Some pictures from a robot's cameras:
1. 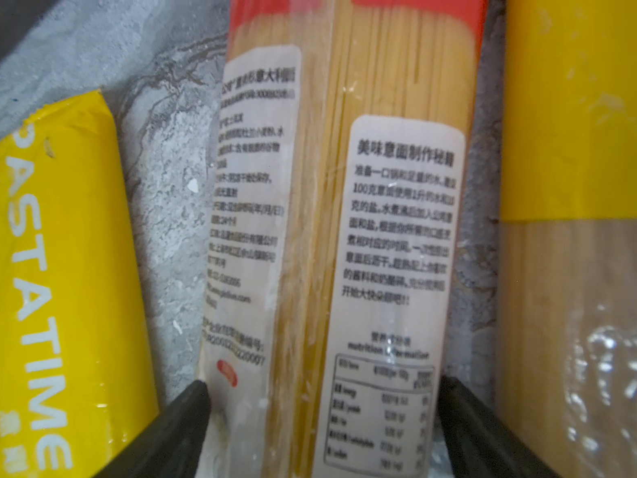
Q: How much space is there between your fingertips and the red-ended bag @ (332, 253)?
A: The gap between the jaw tips and the red-ended bag @ (332, 253) is about 2.0 inches.
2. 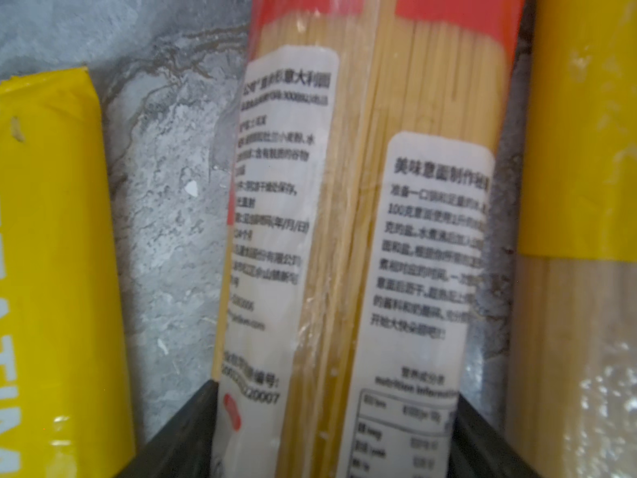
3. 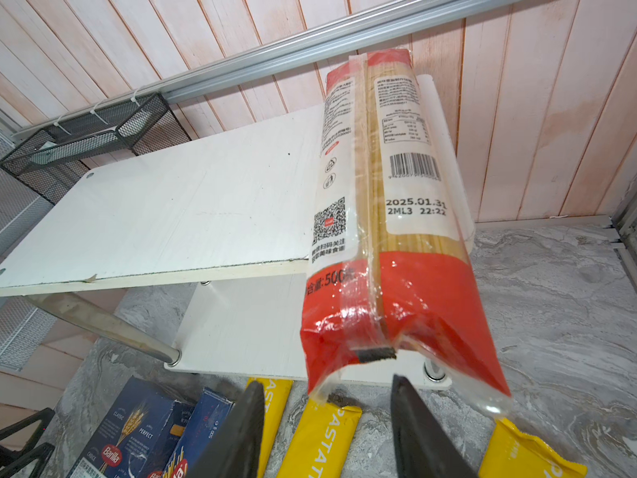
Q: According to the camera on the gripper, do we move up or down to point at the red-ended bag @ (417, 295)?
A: For the jaws to point directly at the red-ended bag @ (417, 295), the camera frame direction is up.
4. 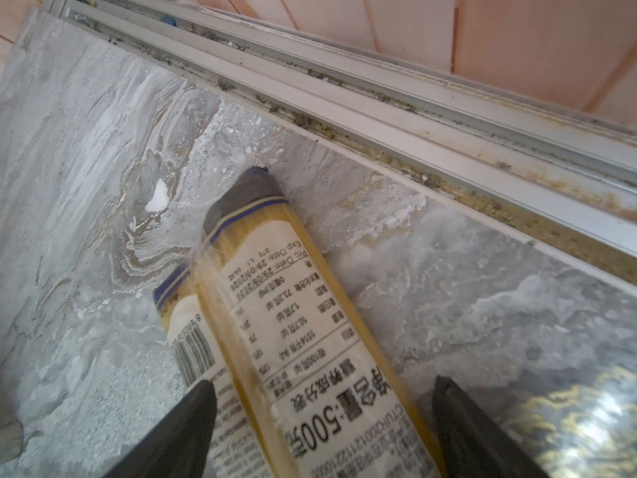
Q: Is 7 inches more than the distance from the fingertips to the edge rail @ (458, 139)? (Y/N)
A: Y
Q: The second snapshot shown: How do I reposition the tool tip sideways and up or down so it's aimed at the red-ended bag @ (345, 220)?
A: The alignment correction needed for the red-ended bag @ (345, 220) in the tool frame is 0.2 inches to the right and 2.4 inches up.
